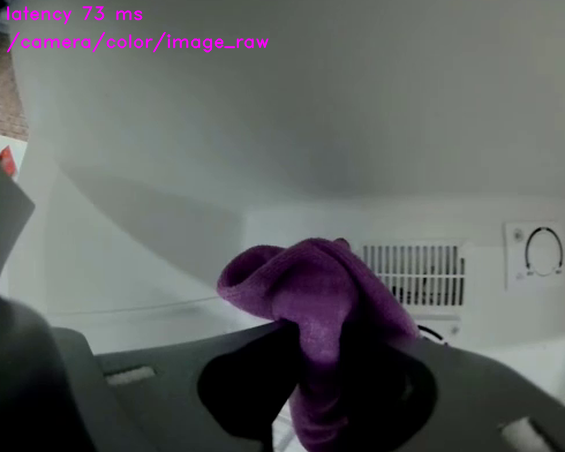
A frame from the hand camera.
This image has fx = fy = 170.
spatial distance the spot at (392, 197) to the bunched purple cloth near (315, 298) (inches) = 3.6
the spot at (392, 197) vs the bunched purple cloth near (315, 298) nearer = bunched purple cloth near (315, 298)
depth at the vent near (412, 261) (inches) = 3.9
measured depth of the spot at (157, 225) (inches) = 5.0
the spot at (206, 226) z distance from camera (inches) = 6.2
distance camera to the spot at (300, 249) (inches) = 3.6
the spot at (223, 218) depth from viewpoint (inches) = 6.6
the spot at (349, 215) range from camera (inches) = 5.0
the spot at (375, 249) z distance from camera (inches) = 4.6
